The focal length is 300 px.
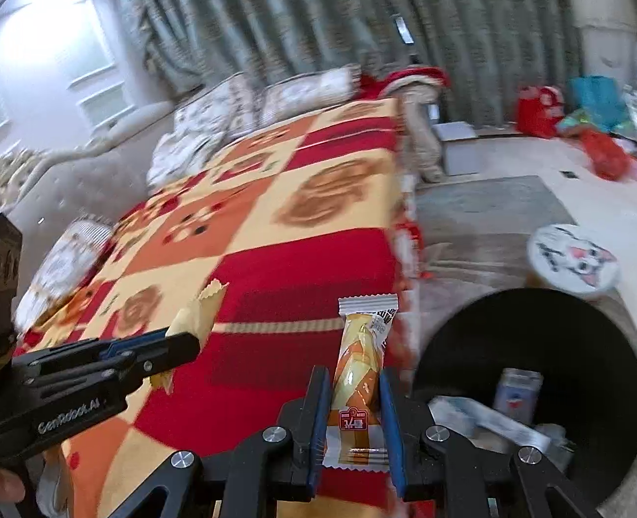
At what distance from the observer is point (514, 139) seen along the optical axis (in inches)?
59.71

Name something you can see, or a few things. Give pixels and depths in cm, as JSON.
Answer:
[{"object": "round cat stool", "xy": [574, 258], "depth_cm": 55.2}, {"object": "orange snack packet", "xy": [360, 368], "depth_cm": 11.3}, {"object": "black bin", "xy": [606, 344], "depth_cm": 16.0}]

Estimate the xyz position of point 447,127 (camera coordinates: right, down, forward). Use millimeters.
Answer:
(649, -714, 1394)

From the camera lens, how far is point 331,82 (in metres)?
1.477

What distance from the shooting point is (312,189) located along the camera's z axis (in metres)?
0.484

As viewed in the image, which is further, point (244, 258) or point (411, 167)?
point (411, 167)

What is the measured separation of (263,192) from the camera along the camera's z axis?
0.560 metres

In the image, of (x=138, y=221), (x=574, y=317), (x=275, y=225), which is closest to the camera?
(x=574, y=317)

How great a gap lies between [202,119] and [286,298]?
199.3cm

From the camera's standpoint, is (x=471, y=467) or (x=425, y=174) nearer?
(x=471, y=467)

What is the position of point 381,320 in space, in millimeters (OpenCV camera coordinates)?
(29, 29, 138)

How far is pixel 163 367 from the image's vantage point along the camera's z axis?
5.70 inches

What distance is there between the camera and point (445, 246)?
3.254 ft

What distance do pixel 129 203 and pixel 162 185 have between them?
0.748 ft

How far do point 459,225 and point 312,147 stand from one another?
66.5 cm

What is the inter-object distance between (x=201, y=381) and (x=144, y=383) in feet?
0.301

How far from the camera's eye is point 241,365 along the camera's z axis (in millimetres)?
256

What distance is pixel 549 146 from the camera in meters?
1.337
